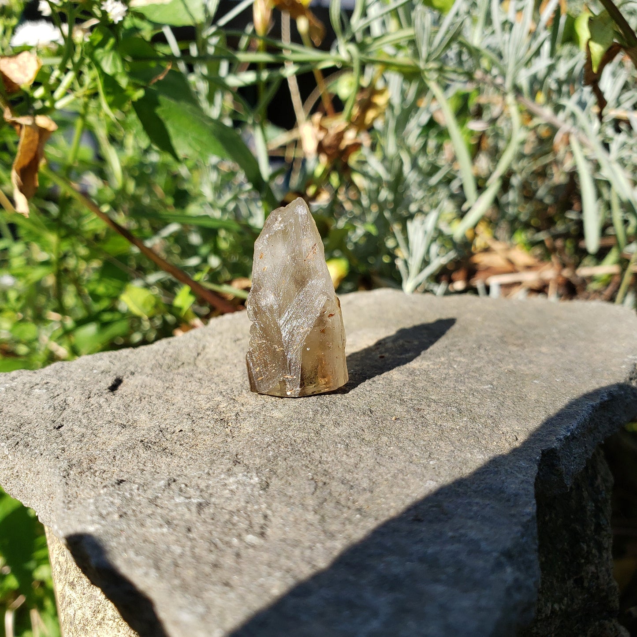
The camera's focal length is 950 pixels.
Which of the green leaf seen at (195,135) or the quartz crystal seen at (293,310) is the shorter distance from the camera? The quartz crystal
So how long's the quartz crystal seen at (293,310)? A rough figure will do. 0.06 m
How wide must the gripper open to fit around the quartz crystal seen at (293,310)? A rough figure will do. 0.03 m
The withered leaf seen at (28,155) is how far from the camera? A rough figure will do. 0.31 m
